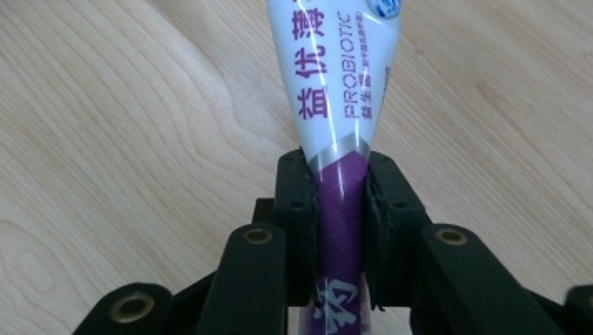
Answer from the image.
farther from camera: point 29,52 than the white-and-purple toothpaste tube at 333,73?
Yes
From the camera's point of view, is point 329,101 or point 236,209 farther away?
Point 236,209
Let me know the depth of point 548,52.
Approximately 0.192 m
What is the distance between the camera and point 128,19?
Approximately 0.197 m
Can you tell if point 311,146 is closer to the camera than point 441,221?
Yes
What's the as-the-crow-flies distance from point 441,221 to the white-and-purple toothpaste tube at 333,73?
Approximately 0.120 m
